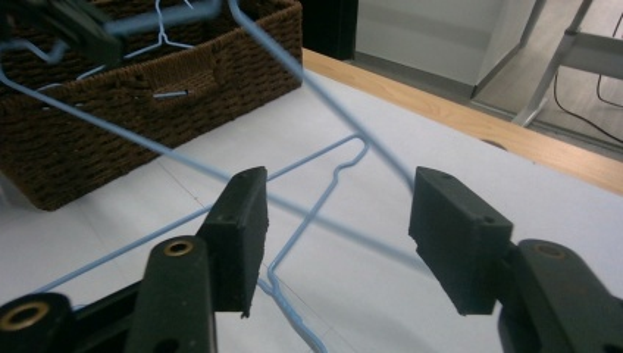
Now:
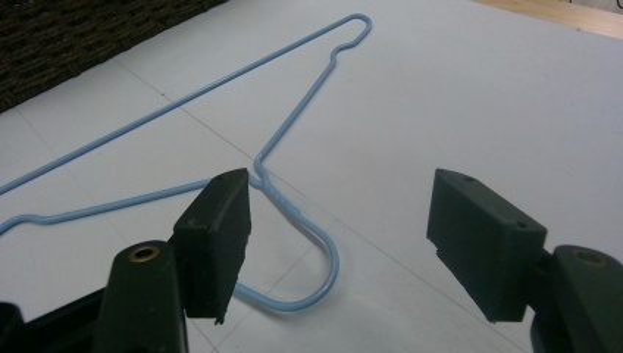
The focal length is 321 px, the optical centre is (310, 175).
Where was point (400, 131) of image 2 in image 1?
[386, 249]
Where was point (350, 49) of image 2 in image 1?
[349, 167]
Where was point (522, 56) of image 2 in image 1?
[488, 185]
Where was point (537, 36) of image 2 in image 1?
[501, 166]
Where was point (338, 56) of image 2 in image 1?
[340, 174]
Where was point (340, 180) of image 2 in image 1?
[335, 291]
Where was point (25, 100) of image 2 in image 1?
[83, 195]
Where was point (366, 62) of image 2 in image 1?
[362, 181]
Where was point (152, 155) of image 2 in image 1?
hidden
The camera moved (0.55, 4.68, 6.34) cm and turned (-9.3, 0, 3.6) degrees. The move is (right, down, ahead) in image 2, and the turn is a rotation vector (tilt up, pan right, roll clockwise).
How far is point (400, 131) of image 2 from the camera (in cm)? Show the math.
In image 1: (386, 249)
Lens distortion: small
Without the rotation = (386, 249) rotated by (9.3, 0, -3.6) degrees = (387, 191)
Disparity in y = 191 - 131 = 60 px
Pixels from centre = 191 - 175 = 16 px
Depth = (focal length × move down - pixels from centre × move ahead) / disparity = (321 × 4.68 - 16 × 6.34) / 60 = (1502.28 - 101.44) / 60 = 1400.84 / 60 = 23.3 cm
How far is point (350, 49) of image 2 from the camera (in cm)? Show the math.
In image 1: (349, 167)
Lens distortion: small
Without the rotation = (349, 167) rotated by (9.3, 0, -3.6) degrees = (347, 112)
Disparity in y = 112 - 49 = 63 px
Pixels from centre = 112 - 175 = -63 px
Depth = (focal length × move down - pixels from centre × move ahead) / disparity = (321 × 4.68 - (-63) × 6.34) / 63 = (1502.28 - (-399.42)) / 63 = 1901.7 / 63 = 30.2 cm
